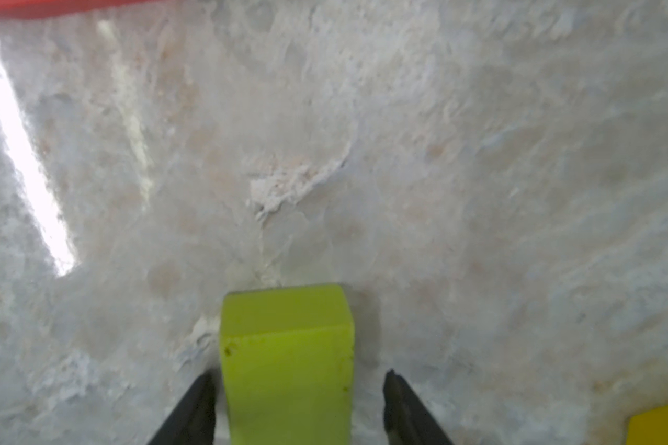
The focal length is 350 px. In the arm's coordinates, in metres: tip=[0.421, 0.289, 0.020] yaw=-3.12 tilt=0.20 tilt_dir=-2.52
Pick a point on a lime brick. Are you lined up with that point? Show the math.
Lime brick: at (286, 383)
Going straight down, the gripper lands at: (306, 392)
Error right in the image ≈ -0.007 m
Error up in the image ≈ 0.015 m
Image right, in the arm's axes = (cos(yaw), sin(yaw)) = (cos(-3.12), sin(-3.12)) = (-1.000, -0.022)
Image up, in the arm's axes = (-sin(yaw), cos(yaw)) = (0.022, -1.000)
Move = error right × image right + error up × image up = -0.007 × (-1.000, -0.022) + 0.015 × (0.022, -1.000) = (0.007, -0.015) m
Target = tip + move = (0.421, 0.289) + (0.007, -0.015) = (0.428, 0.274) m
Distance to move = √(0.007² + (-0.015)²) = 0.017 m
Lined up (within 0.02 m)? 0.017 < 0.02, so yes
